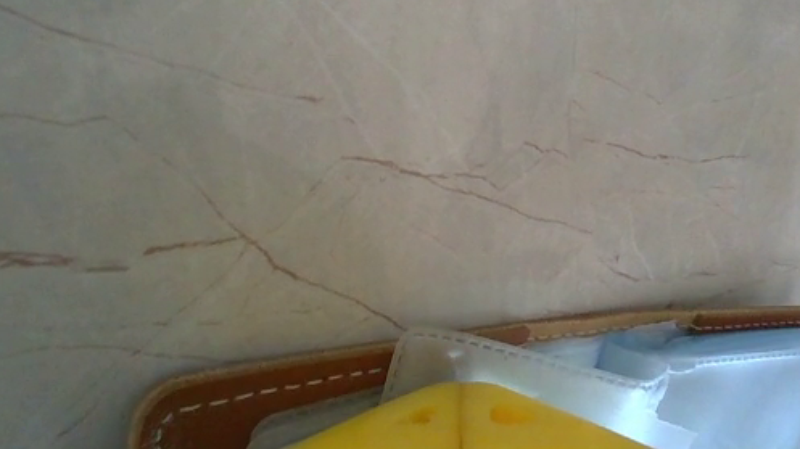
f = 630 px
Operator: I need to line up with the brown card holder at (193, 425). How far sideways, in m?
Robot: Left by 0.031 m
